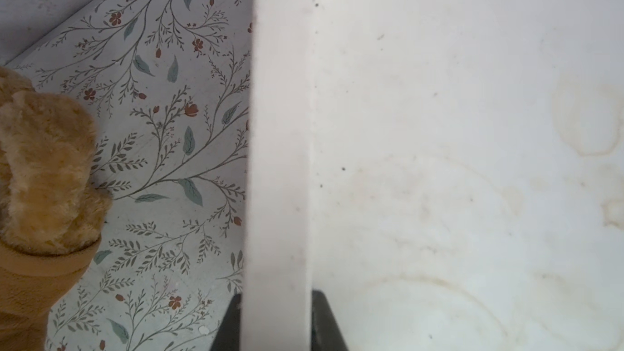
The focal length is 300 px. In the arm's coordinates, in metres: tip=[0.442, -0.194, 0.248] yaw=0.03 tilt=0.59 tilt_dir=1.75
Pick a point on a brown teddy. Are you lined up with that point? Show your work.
Brown teddy: pixel (10, 196)
Spot straight below the gripper: (286, 307)
Gap right in the picture ≈ -0.246 m
Gap up in the picture ≈ 0.020 m
Picture right, in the arm's axes = (cos(yaw), sin(yaw)) = (cos(0.03), sin(0.03)) = (1.000, 0.030)
Picture up, in the arm's axes = (-sin(yaw), cos(yaw)) = (-0.030, 1.000)
Move = gap right * picture right + gap up * picture up = -0.246 * (1.000, 0.030) + 0.020 * (-0.030, 1.000) = (-0.247, 0.013) m
New position = tip + move = (0.442, -0.194) + (-0.247, 0.013) = (0.195, -0.181) m
Distance to move = sqrt((-0.247)^2 + 0.013^2) = 0.247 m
Lined up (within 0.02 m)? 0.247 >= 0.02, so no
